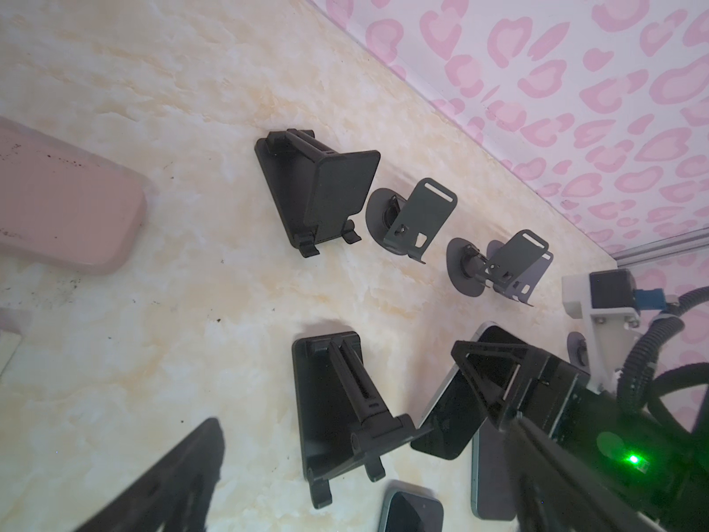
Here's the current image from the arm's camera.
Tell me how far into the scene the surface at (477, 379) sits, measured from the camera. Around 25.4 centimeters.
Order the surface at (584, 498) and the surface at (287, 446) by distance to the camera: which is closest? The surface at (584, 498).
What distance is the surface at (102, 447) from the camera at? Around 20.1 centimeters.
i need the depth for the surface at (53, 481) Around 18.7 centimeters.
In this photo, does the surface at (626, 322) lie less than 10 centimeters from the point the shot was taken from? No.
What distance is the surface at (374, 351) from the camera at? Around 32.2 centimeters.
